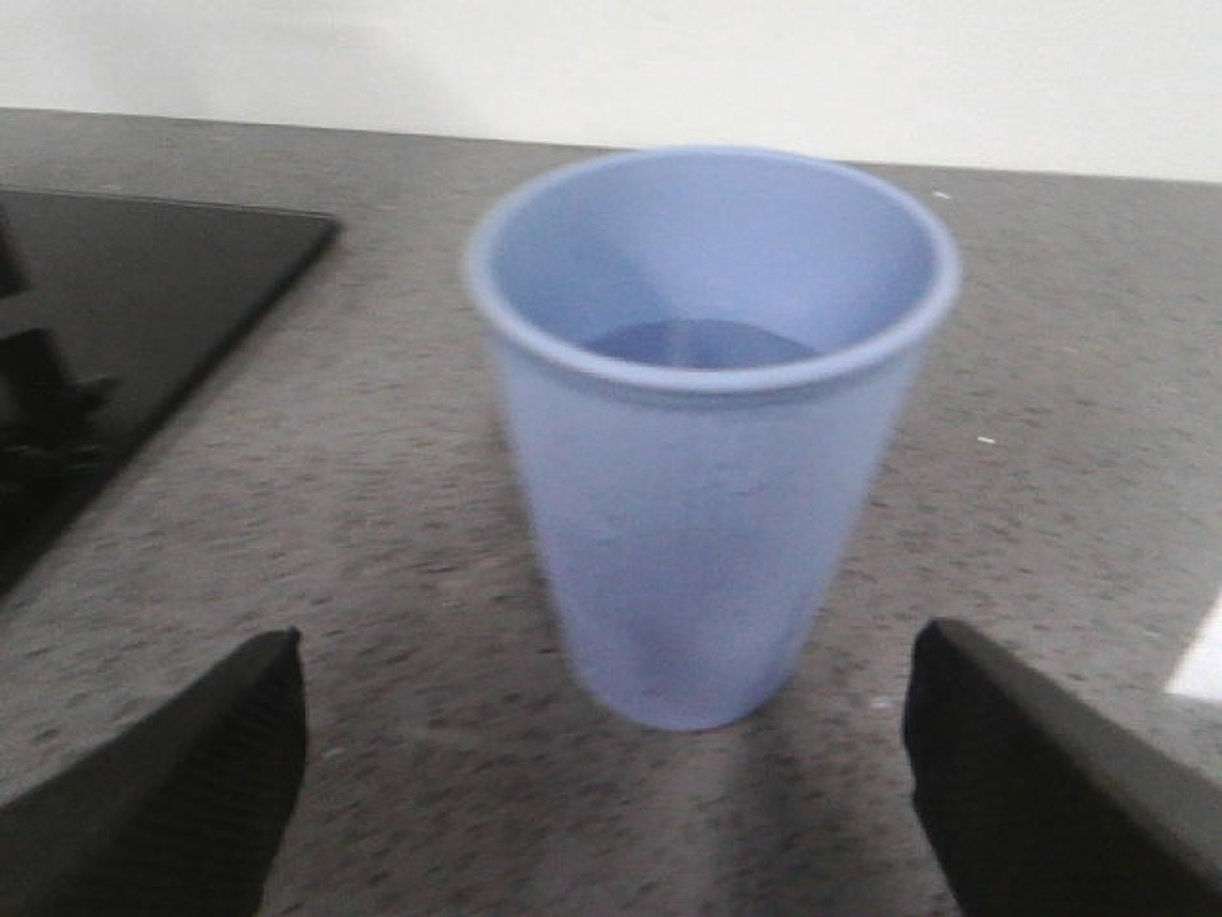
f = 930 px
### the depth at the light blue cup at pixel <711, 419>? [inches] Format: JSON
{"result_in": 5.3}

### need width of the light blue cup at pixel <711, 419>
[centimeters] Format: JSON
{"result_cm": 7.4}

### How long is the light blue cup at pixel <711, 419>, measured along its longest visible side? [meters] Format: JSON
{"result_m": 0.107}

